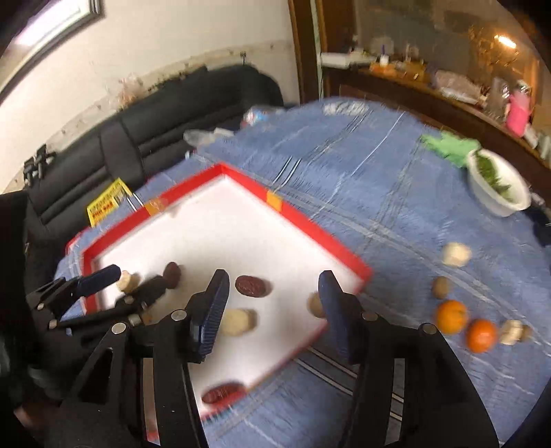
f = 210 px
Input: What depth does the camera see the spot at pixel (423, 259) at? Report lengths in inches. Use a full sentence.
Output: The distance between the lens and the spot at pixel (423, 259) is 7.5 inches.
Input: Please report the distance between the lens and the spot at pixel (287, 294). Report lengths in inches. Use a full sentence.
Output: From the viewpoint of this photo, the spot at pixel (287, 294) is 7.4 inches away.
Input: The spot at pixel (393, 281) and the spot at pixel (305, 202): which one is nearer to the camera? Use a full sentence.
Output: Weighing the spot at pixel (393, 281) against the spot at pixel (305, 202) for camera distance, the nearer is the spot at pixel (393, 281).
Input: Give me the range from the camera to the spot at pixel (425, 307). Report lengths in inches. Use a full sentence.
Output: The distance between the camera and the spot at pixel (425, 307) comes out to 6.1 inches.
Input: Can you tell if the spot at pixel (336, 380) is more than 9 inches away from the camera?
Output: no
Input: Estimate the camera's range to the spot at pixel (364, 328). Report lengths in inches. Use a full sentence.
Output: In this image, the depth of the spot at pixel (364, 328) is roughly 2.7 inches.
